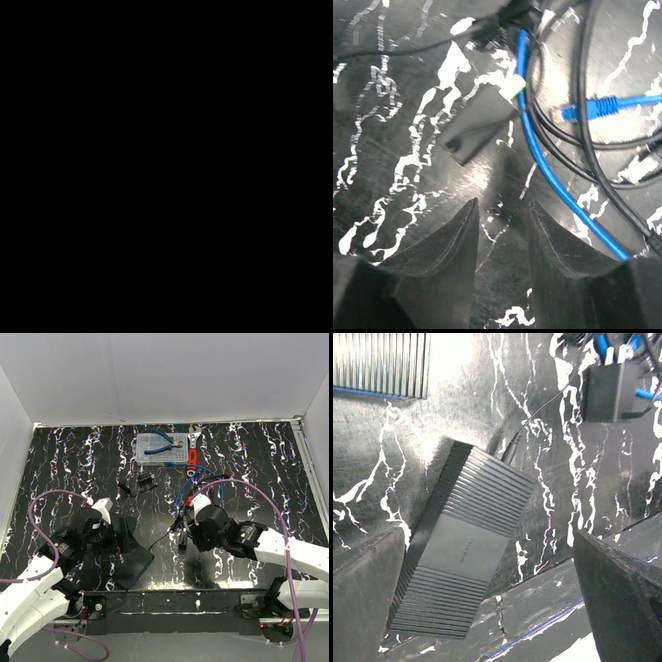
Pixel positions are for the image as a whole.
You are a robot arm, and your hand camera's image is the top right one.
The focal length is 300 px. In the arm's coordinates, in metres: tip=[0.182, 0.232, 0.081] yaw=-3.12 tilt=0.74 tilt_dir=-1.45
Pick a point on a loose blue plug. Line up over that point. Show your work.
Loose blue plug: at (573, 112)
Going straight down, the gripper lands at: (510, 181)
Gap right in the picture ≈ 0.043 m
Gap up in the picture ≈ 0.048 m
Picture right, in the arm's axes = (cos(yaw), sin(yaw)) = (cos(-3.12), sin(-3.12)) = (-1.000, -0.022)
Picture up, in the arm's axes = (-sin(yaw), cos(yaw)) = (0.022, -1.000)
Move = gap right · picture right + gap up · picture up = 0.043 · (-1.000, -0.022) + 0.048 · (0.022, -1.000) = (-0.042, -0.049) m
Target = tip + move = (0.182, 0.232) + (-0.042, -0.049) = (0.140, 0.183) m
Distance to move = √((-0.042)² + (-0.049)²) = 0.065 m
Lined up already (within 0.02 m)? 0.065 ≥ 0.02, so no
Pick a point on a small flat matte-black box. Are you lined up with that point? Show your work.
Small flat matte-black box: at (478, 125)
Going straight down, the gripper lands at: (510, 181)
Gap right in the picture ≈ -0.016 m
Gap up in the picture ≈ 0.040 m
Picture right, in the arm's axes = (cos(yaw), sin(yaw)) = (cos(-3.12), sin(-3.12)) = (-1.000, -0.022)
Picture up, in the arm's axes = (-sin(yaw), cos(yaw)) = (0.022, -1.000)
Move = gap right · picture right + gap up · picture up = -0.016 · (-1.000, -0.022) + 0.040 · (0.022, -1.000) = (0.017, -0.040) m
Target = tip + move = (0.182, 0.232) + (0.017, -0.040) = (0.199, 0.192) m
Distance to move = √(0.017² + (-0.040)²) = 0.043 m
Lined up (within 0.02 m)? 0.043 ≥ 0.02, so no
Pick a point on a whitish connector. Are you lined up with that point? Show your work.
Whitish connector: at (514, 86)
Going straight down, the gripper lands at: (510, 181)
Gap right in the picture ≈ 0.004 m
Gap up in the picture ≈ 0.064 m
Picture right, in the arm's axes = (cos(yaw), sin(yaw)) = (cos(-3.12), sin(-3.12)) = (-1.000, -0.022)
Picture up, in the arm's axes = (-sin(yaw), cos(yaw)) = (0.022, -1.000)
Move = gap right · picture right + gap up · picture up = 0.004 · (-1.000, -0.022) + 0.064 · (0.022, -1.000) = (-0.003, -0.064) m
Target = tip + move = (0.182, 0.232) + (-0.003, -0.064) = (0.179, 0.168) m
Distance to move = √((-0.003)² + (-0.064)²) = 0.064 m
Lined up (within 0.02 m)? 0.064 ≥ 0.02, so no
